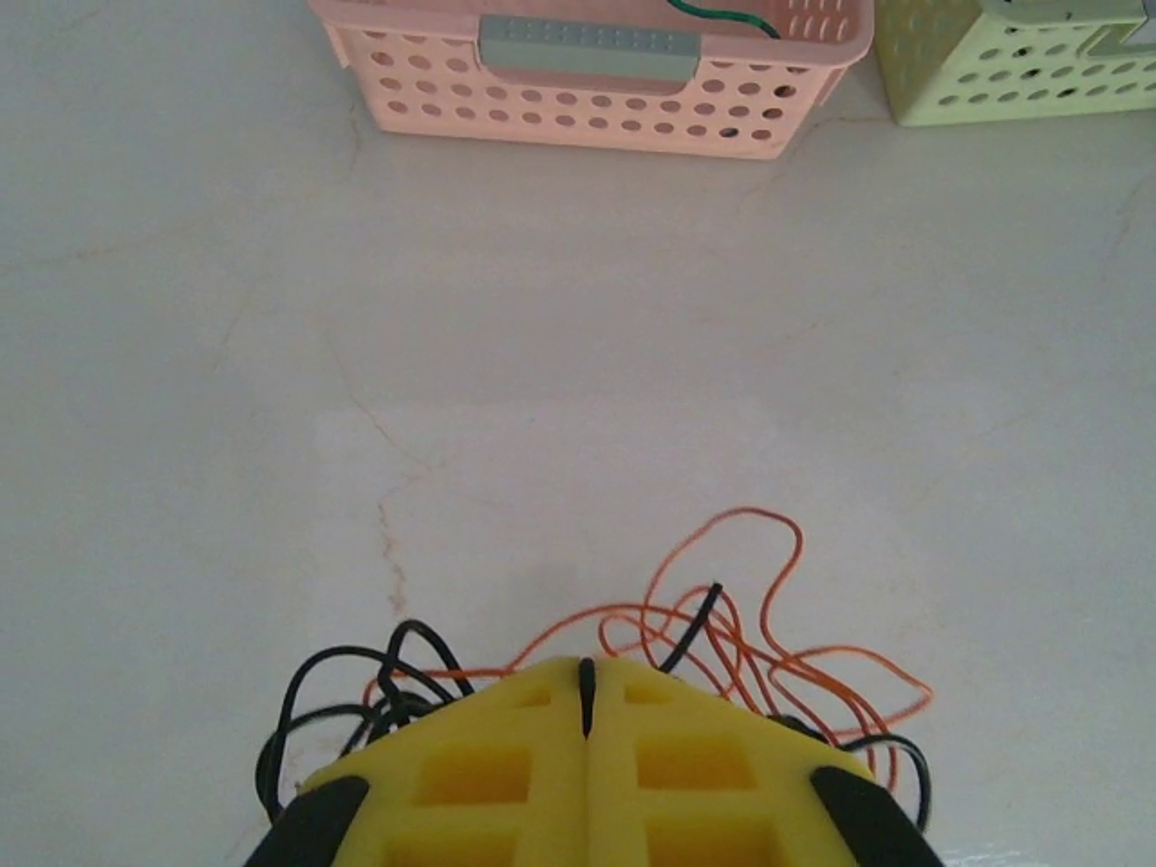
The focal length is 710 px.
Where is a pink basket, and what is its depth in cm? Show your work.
Location: (752, 89)
Edge pixels: (358, 79), (839, 79)
Size in the image = 839 - 358 = 481 px
True size ≈ 19.5 cm
Distance from the camera = focal length × true size / size in the image = 710 × 19.5 / 481 = 28.8 cm
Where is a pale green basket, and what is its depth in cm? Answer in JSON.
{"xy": [965, 62], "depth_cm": 29.4}
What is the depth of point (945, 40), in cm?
29.2
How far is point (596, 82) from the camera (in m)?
0.278
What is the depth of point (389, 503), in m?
0.296
